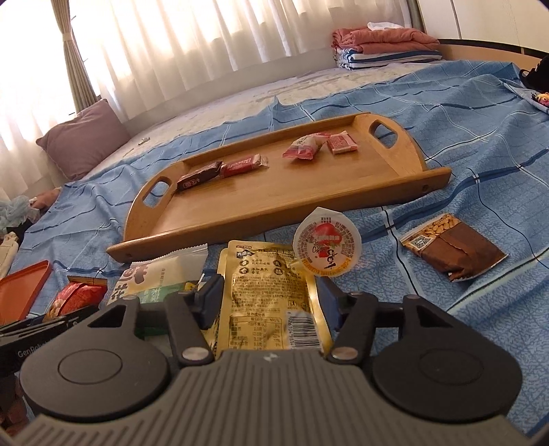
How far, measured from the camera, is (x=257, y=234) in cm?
23.3

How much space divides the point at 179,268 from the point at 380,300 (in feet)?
0.490

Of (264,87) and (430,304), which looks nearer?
(430,304)

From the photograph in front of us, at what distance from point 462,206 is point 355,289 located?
0.123 meters

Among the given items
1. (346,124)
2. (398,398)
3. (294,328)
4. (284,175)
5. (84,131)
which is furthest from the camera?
(84,131)

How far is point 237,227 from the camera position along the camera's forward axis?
230 millimetres

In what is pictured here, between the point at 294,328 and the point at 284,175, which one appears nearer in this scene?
the point at 294,328

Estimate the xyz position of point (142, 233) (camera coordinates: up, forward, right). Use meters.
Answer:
(-0.018, 0.287, -0.158)

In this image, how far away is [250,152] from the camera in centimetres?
41.6

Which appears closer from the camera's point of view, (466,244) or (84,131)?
(466,244)

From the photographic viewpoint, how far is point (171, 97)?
147.7cm

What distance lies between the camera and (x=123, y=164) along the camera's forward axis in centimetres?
69.7

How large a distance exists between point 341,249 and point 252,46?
5.219 ft

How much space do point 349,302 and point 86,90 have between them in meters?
2.026

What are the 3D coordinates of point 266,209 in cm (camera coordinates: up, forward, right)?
(0.8, 22.3, -0.4)

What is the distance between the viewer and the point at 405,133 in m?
0.250

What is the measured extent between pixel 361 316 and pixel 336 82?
1.019 metres

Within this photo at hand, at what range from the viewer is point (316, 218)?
14.8 centimetres

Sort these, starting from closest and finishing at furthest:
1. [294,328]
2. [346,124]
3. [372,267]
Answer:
[294,328] < [372,267] < [346,124]

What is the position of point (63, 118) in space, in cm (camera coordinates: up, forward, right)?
(64.6, 115.3, -134.2)

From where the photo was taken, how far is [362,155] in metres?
0.301

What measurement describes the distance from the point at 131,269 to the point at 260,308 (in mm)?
144

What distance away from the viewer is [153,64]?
1333 mm
